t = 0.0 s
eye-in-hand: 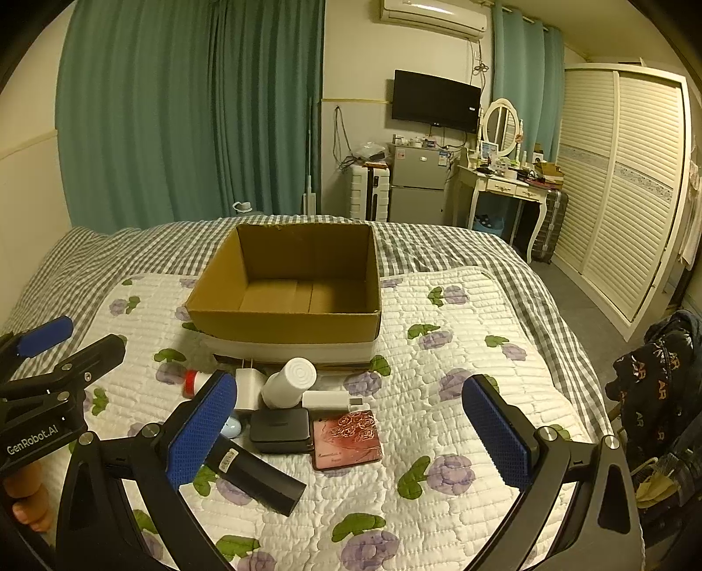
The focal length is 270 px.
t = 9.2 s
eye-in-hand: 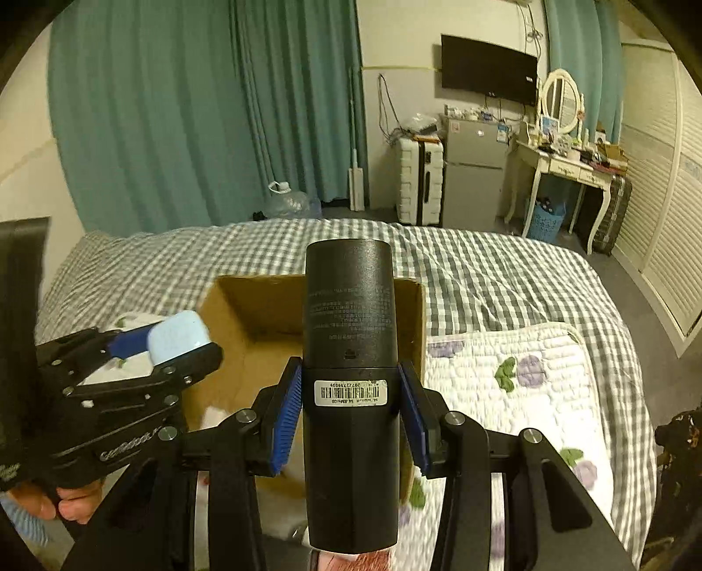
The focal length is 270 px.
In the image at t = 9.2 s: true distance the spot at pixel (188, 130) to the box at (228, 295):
150.1 cm
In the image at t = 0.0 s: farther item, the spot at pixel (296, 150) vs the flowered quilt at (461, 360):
The spot at pixel (296, 150)
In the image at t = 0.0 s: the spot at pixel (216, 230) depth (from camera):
59.0 cm
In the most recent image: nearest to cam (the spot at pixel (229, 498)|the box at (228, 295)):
The spot at pixel (229, 498)
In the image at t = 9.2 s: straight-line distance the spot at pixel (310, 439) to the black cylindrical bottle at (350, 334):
4.7 cm
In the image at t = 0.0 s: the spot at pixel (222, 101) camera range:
167.0 cm
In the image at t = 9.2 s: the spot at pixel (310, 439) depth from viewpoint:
9.9 cm
